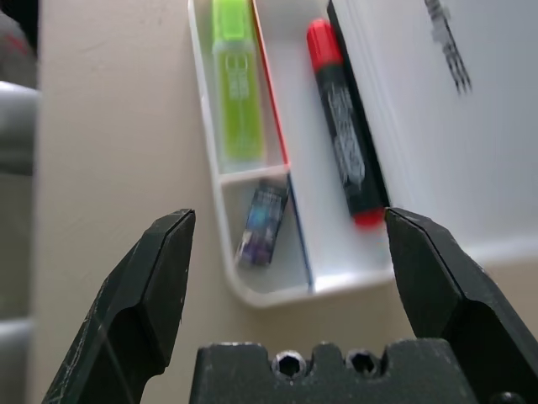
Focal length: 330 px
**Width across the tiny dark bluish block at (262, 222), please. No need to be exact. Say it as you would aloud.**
Seventeen millimetres.

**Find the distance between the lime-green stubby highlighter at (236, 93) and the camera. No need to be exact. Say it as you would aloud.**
One hundred eighty-one millimetres.

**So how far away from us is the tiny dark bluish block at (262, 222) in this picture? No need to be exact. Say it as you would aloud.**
One hundred sixty-two millimetres.

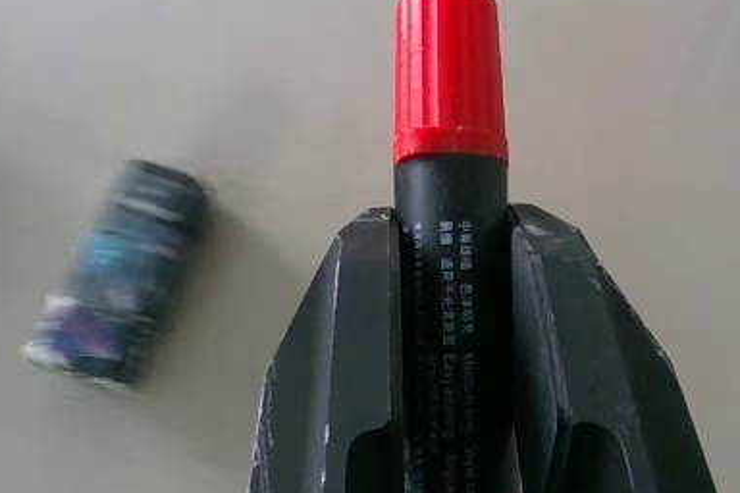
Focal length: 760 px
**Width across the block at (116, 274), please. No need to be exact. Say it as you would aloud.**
Twenty-one millimetres.

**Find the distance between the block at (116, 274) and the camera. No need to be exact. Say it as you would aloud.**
One hundred thirty-nine millimetres.

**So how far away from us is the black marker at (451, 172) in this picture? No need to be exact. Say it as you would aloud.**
One hundred ten millimetres.

